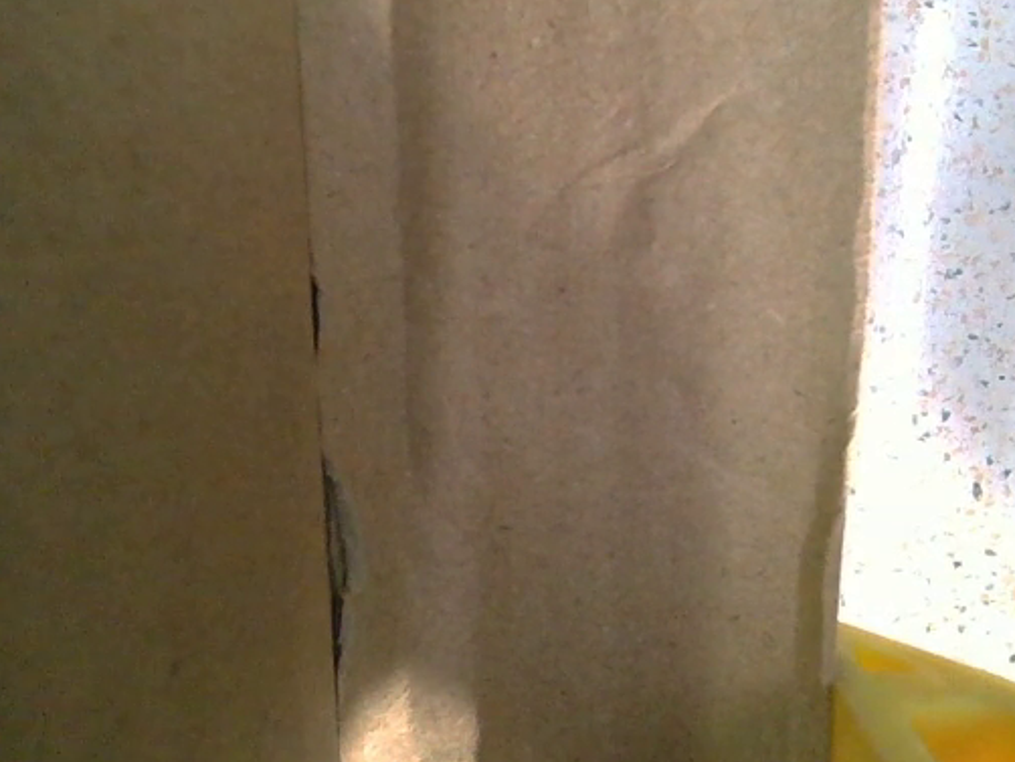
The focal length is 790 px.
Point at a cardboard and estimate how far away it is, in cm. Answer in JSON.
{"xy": [587, 102], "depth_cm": 6.5}
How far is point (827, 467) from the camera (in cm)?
6.6
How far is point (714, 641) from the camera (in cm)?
7.1
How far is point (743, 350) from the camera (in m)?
0.066
